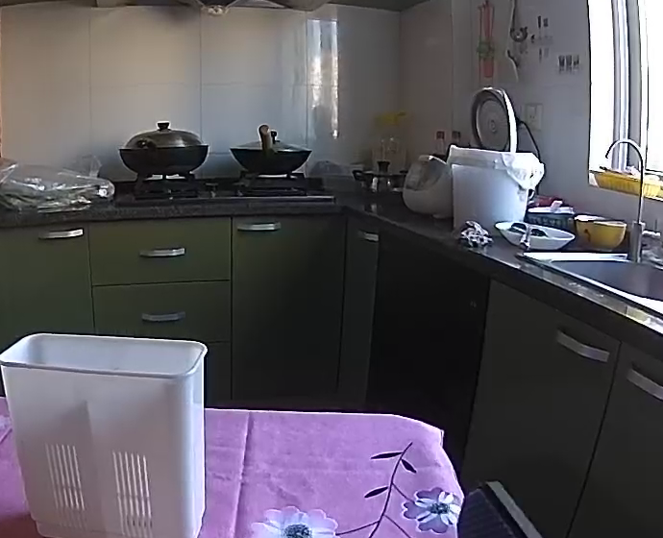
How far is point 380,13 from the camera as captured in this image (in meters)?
2.535

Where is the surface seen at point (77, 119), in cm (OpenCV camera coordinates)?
(-99.5, -62.6, 217.8)

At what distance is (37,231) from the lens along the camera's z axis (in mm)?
1744

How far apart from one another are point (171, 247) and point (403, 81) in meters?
1.357

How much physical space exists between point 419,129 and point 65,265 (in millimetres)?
1528

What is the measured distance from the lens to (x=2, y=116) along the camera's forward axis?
208.0cm

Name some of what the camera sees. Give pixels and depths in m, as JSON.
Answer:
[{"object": "white plastic utensil holder", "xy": [108, 443], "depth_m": 0.369}]

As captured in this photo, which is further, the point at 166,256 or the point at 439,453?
the point at 166,256

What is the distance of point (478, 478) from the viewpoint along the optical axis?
4.155 feet

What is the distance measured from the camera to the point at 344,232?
2.073m

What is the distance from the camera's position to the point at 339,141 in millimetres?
2580

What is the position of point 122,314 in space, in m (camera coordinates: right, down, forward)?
(-0.699, 0.149, 1.896)

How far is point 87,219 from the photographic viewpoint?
5.879 ft

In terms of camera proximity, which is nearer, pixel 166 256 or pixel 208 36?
pixel 166 256

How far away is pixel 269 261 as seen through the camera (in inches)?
79.26

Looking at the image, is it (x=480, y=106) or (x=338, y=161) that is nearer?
(x=480, y=106)

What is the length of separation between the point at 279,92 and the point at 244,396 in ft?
4.165

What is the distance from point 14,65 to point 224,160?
96.3cm
